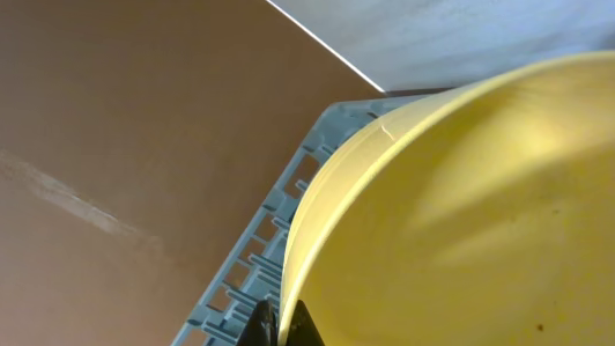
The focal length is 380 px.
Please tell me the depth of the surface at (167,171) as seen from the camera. approx. 0.579 m
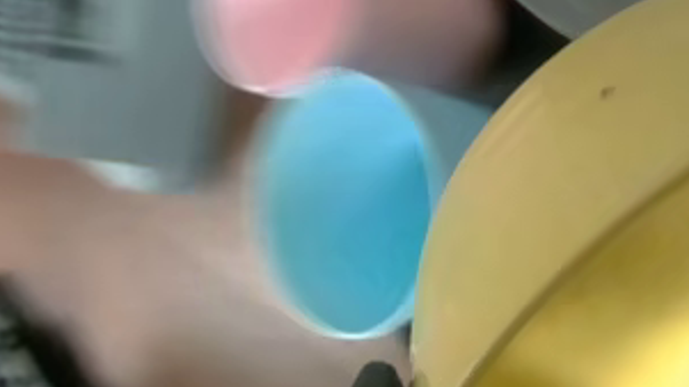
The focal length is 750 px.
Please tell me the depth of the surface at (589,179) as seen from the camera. approx. 0.072 m
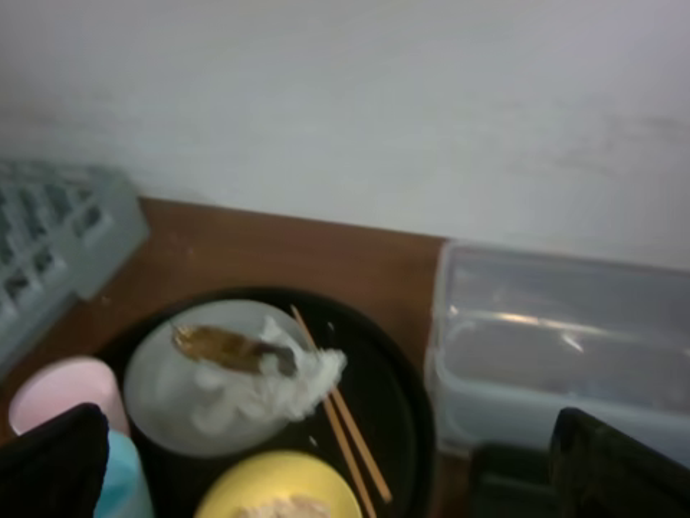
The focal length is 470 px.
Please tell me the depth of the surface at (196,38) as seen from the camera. approx. 0.582 m
